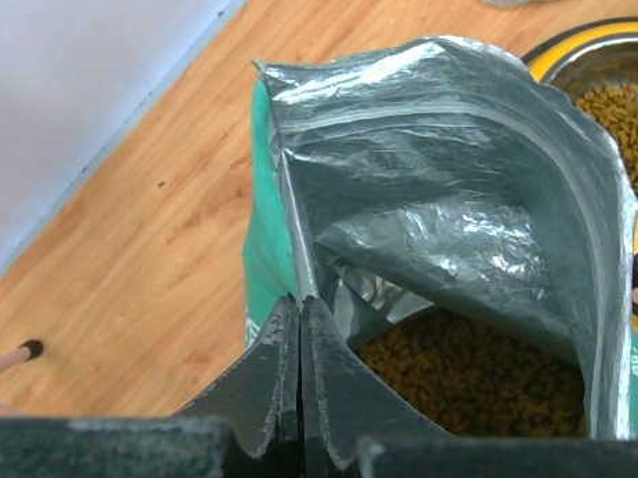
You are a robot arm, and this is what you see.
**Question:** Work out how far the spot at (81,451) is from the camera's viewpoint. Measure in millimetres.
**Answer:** 33 mm

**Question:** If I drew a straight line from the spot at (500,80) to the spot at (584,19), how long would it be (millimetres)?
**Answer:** 391 mm

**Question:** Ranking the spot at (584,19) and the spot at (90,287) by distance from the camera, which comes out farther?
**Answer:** the spot at (90,287)

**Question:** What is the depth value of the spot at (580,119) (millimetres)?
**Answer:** 150 mm

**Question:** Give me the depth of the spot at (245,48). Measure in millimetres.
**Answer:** 606 mm

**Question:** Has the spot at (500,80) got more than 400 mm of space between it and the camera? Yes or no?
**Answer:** no

